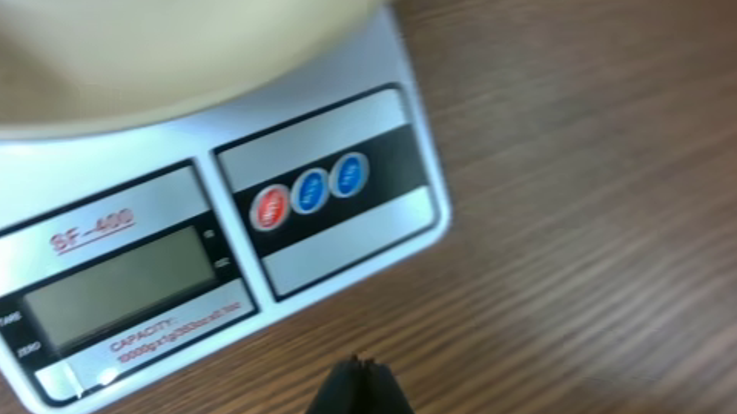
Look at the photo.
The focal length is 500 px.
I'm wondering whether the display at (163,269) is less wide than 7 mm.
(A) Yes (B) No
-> (B)
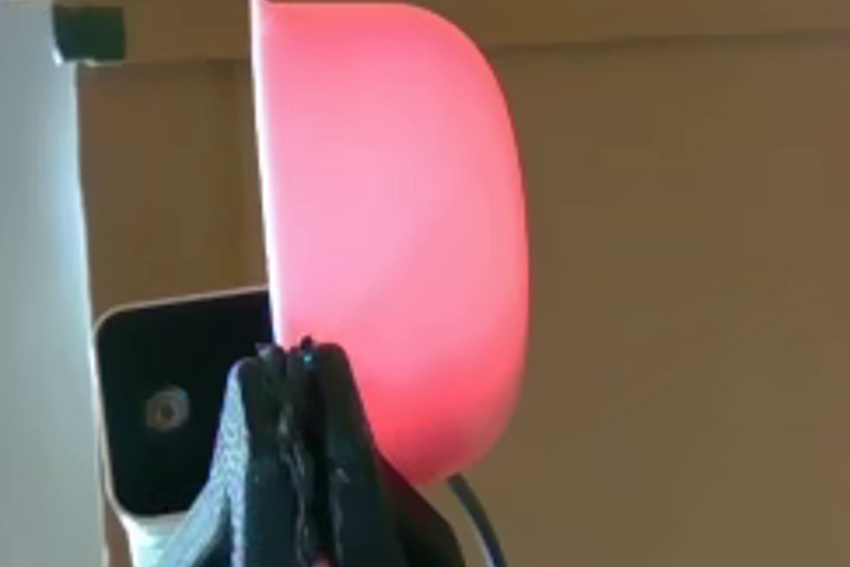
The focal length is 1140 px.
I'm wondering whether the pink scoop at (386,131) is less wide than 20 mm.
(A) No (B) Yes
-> (A)
